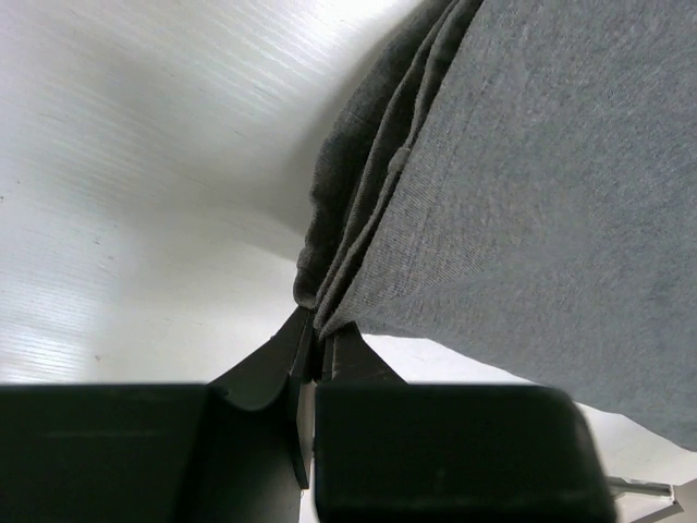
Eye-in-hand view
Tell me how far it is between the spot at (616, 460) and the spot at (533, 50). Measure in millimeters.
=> approx. 579 mm
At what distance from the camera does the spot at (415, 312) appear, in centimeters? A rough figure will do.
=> approx. 21 cm
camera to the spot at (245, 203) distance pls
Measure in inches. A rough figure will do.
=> approx. 7 in
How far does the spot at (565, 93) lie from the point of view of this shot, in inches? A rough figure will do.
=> approx. 7 in
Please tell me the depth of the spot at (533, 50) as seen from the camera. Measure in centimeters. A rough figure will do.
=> approx. 15 cm
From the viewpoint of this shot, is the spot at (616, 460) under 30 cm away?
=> no
